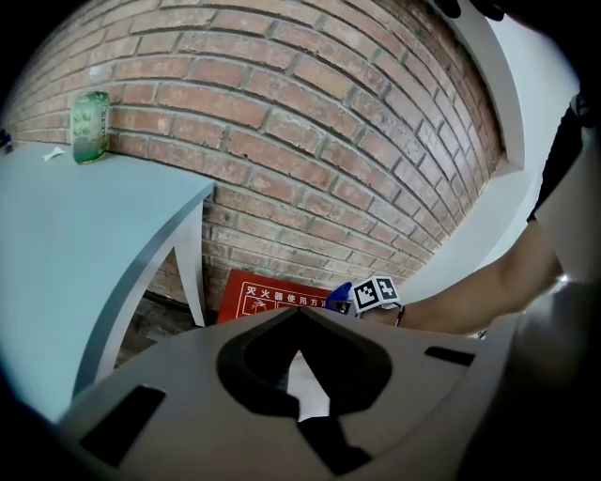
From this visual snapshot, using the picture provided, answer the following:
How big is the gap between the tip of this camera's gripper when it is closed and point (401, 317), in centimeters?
23.3

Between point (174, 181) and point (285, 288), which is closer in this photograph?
point (174, 181)

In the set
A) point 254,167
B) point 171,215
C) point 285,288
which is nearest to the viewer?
point 171,215

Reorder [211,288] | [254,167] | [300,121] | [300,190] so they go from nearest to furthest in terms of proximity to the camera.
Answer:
[300,121], [254,167], [300,190], [211,288]

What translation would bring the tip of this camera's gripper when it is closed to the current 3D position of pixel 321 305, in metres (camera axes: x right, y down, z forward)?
(0.058, 0.156, 0.310)

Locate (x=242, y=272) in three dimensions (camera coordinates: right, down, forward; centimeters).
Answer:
(-16.3, 9.4, 37.7)

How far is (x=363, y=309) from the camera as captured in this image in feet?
0.906

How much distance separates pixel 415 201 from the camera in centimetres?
35.7

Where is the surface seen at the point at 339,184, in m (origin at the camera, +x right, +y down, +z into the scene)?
(0.089, -0.126, 0.309)

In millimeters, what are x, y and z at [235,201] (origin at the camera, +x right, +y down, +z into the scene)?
(-150, -87, 304)

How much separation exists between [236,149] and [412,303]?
455mm

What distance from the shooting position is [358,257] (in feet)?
1.571

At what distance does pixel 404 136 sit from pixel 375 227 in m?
0.259

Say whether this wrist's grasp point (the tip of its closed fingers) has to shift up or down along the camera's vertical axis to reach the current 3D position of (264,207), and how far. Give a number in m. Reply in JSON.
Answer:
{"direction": "up", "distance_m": 0.129}

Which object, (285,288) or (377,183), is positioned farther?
(285,288)

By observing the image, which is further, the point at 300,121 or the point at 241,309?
the point at 241,309

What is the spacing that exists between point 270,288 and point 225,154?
34.8 centimetres

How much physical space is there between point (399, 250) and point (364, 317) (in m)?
0.345

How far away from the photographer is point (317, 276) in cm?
51.7

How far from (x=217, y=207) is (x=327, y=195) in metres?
0.262

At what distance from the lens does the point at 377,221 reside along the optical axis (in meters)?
0.388

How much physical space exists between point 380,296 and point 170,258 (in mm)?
636

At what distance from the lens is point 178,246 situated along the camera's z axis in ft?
0.877

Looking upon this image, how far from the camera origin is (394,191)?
0.331 m

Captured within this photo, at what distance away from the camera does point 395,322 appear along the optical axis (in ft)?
0.721

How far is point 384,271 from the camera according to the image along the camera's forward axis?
0.562 meters

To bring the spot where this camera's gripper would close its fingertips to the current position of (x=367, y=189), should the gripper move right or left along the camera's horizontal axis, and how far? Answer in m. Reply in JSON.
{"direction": "right", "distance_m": 0.158}
